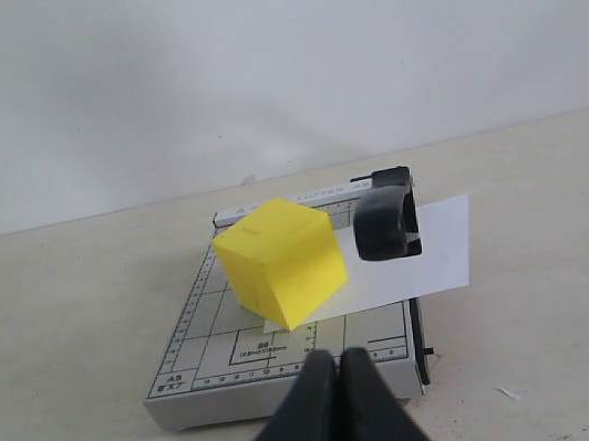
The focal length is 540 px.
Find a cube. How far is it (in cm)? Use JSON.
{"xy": [280, 256], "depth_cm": 34.9}
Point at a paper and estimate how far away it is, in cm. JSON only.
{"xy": [376, 284], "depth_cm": 38.8}
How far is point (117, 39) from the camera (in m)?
0.577
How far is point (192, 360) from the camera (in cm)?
37.8
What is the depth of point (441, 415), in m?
0.335
